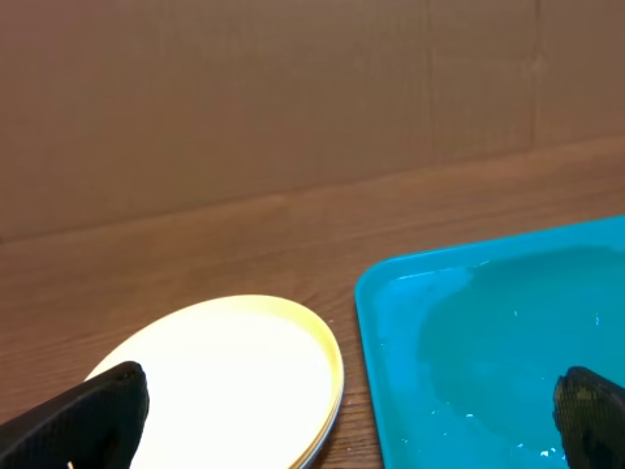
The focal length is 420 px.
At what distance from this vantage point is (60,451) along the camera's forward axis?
72mm

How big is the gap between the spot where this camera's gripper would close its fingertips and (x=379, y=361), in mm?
226

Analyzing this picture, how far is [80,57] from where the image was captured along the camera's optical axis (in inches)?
21.76

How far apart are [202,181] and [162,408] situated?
378 millimetres

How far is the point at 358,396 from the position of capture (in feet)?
0.954

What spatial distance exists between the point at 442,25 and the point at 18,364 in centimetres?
58.8

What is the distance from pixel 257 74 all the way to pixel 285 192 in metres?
0.164

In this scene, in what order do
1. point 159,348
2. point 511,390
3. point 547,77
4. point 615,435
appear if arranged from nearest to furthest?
point 615,435 → point 511,390 → point 159,348 → point 547,77

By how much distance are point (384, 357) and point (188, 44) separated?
17.79 inches

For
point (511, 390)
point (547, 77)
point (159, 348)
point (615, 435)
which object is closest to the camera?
point (615, 435)

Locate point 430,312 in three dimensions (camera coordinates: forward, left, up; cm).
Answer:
(34.4, -9.8, -6.4)

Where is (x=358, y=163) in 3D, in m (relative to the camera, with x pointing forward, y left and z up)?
(0.615, -0.069, 0.103)

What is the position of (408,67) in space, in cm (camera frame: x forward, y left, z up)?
(55.0, -12.7, 22.2)

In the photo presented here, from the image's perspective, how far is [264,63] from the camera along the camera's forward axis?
1.810 ft

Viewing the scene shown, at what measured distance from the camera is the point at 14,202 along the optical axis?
2.124 ft

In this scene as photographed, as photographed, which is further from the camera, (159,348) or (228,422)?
(159,348)

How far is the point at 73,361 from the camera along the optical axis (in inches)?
15.40

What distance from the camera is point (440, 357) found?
0.986 feet

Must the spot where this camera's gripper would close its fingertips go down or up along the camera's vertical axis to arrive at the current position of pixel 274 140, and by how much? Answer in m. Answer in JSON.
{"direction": "up", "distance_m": 0.166}

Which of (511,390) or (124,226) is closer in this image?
(511,390)

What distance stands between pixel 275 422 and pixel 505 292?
21.2cm

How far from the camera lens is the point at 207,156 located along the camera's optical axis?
0.612 meters

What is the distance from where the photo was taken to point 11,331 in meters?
0.452

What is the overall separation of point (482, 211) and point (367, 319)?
0.217m

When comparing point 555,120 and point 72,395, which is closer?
point 72,395

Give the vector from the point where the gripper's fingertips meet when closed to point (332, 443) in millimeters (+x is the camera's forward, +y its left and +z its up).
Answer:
(169, -5, -97)

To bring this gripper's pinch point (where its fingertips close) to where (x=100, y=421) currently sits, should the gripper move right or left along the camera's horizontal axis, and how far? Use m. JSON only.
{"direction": "left", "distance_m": 0.048}
